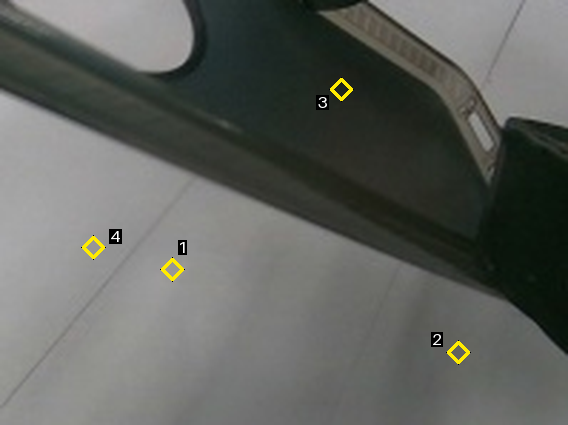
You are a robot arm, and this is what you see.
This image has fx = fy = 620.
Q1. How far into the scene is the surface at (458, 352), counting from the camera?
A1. 10.3 inches

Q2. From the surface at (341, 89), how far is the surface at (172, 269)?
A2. 4.6 inches

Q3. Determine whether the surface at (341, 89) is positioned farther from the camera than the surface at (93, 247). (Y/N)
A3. N

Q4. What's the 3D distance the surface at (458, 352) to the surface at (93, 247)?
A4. 5.9 inches

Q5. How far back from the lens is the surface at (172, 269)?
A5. 9.2 inches

